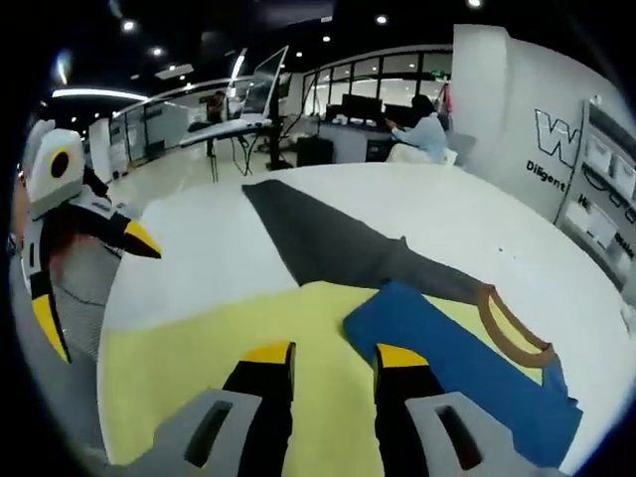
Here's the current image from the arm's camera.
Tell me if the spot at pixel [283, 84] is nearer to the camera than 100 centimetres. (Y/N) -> N.
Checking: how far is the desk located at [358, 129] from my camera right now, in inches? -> Maybe 74.0 inches.
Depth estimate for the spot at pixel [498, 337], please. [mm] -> It's roughly 150 millimetres from the lens.
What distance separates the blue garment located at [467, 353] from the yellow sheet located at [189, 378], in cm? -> Estimated: 23.7 centimetres.
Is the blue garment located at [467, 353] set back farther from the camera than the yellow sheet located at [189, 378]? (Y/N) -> Y.
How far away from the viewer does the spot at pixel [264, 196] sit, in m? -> Approximately 0.374 metres.
